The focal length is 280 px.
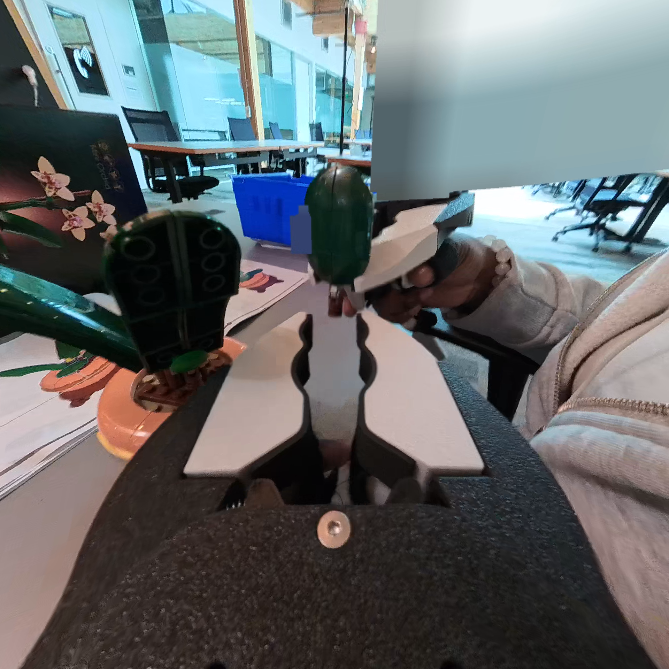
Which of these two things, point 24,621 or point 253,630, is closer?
point 253,630

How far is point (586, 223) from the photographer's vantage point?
2.939 meters

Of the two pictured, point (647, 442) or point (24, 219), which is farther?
point (24, 219)

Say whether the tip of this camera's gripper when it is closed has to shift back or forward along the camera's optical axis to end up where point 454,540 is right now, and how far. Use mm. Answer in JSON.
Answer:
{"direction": "back", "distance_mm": 96}

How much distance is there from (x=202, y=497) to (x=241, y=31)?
5.214m

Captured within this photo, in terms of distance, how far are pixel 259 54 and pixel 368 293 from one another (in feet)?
22.799

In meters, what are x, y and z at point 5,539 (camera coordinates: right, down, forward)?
(-0.171, 0.106, 0.146)

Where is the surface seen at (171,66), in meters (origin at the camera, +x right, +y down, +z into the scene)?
(-2.413, -3.969, 4.149)

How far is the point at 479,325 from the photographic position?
0.259 meters

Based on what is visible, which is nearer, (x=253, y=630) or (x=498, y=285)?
(x=253, y=630)

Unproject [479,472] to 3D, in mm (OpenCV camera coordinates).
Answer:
(32, 31, 62)

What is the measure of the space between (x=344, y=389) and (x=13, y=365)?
29.2cm

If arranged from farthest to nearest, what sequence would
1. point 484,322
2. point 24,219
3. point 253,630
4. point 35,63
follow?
point 35,63
point 24,219
point 484,322
point 253,630

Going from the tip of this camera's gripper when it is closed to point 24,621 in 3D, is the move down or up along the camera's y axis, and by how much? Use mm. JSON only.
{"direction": "down", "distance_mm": 134}

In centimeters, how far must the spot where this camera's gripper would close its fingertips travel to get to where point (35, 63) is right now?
53.0

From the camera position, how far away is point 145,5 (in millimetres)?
3827

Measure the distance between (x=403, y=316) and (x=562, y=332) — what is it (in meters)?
0.140

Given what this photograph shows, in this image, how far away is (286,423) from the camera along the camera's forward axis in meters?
0.074

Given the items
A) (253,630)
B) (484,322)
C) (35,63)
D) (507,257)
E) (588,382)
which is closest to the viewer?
(253,630)

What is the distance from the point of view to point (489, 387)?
1.526 feet

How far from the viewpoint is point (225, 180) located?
4516mm

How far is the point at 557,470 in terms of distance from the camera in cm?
14.6

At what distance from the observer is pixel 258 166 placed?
3206 mm

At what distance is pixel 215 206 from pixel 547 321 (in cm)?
87.1

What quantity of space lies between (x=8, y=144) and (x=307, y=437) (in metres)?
0.389

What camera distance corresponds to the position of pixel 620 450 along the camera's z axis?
0.117 m

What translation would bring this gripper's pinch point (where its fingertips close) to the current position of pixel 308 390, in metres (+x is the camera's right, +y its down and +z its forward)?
(-0.022, 0.057, 0.096)
